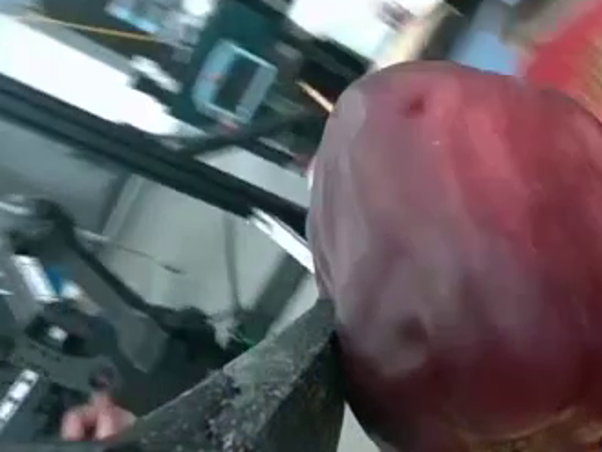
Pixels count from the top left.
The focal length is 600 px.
Operator: Say whether point (150, 11) is located less than 200 in from the camera that shot this. Reply YES or NO.
Robot: YES
Operator: Is point (494, 218) in excess of 3.9 in from the lens? Reply YES or NO.
Robot: NO
Operator: Tell me whether point (28, 253) is closer to the camera than point (597, 436). Reply YES or NO.
Robot: NO
Operator: camera to point (443, 2) distance pls
Robot: 27.4 in
Operator: How far is point (494, 218) located from point (597, 436)?
Robot: 1.5 in
Operator: the depth at point (158, 383)?
Robot: 33.5 in
Operator: Looking at this photo, what's the depth of point (39, 275)?
Robot: 32.5 in
